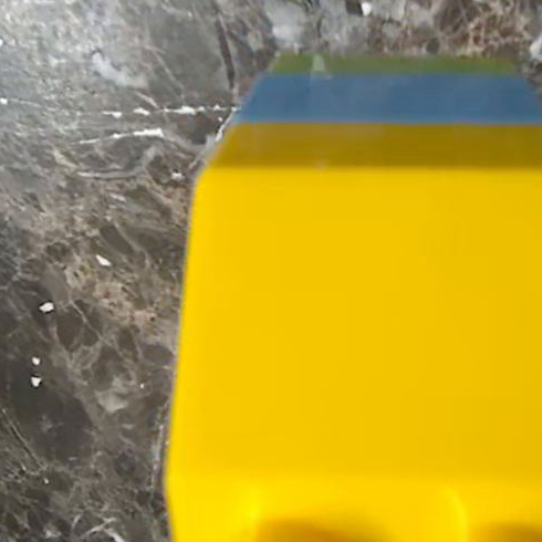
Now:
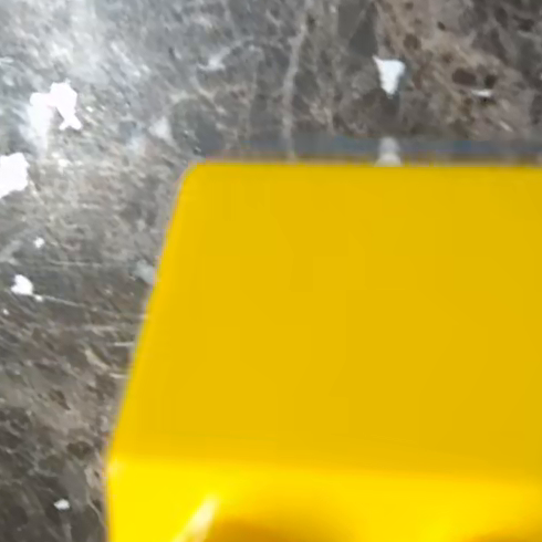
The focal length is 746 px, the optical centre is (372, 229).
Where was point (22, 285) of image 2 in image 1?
out of view
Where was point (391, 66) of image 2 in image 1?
out of view
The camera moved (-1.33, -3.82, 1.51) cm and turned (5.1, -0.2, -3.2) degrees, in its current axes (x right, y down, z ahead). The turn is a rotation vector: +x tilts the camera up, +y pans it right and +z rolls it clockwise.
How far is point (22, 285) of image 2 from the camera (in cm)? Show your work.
In image 1: out of view, so can't triangulate
Depth ≈ 20.0 cm
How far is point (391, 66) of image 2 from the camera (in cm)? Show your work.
In image 1: out of view, so can't triangulate
Depth ≈ 17.1 cm
